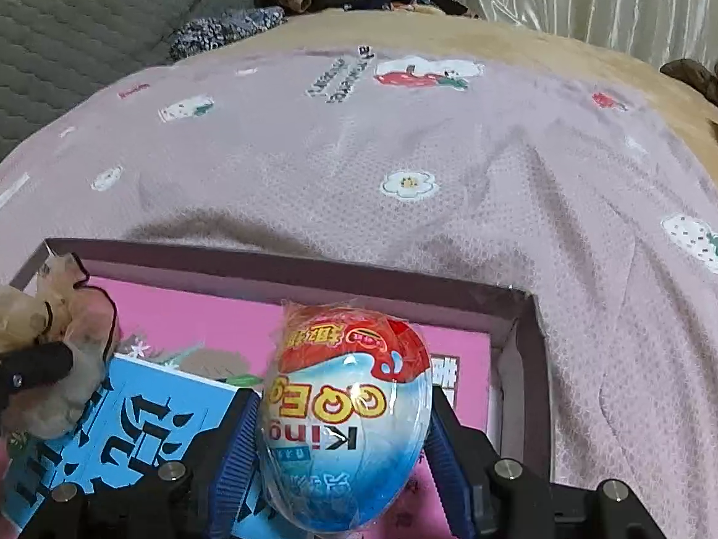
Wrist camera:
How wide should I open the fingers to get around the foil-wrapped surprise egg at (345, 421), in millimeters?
46
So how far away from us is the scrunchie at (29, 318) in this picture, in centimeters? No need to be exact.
13
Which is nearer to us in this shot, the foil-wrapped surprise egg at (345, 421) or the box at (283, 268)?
foil-wrapped surprise egg
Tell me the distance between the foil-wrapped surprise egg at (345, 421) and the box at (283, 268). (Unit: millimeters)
102
